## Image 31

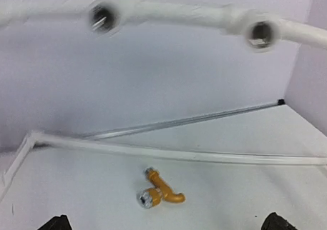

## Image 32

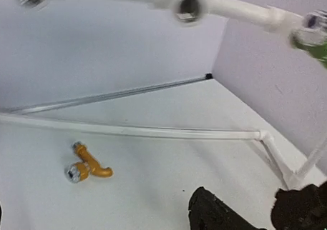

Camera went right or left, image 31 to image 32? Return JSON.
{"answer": "right"}
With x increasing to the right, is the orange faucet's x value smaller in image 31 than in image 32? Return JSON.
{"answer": "no"}
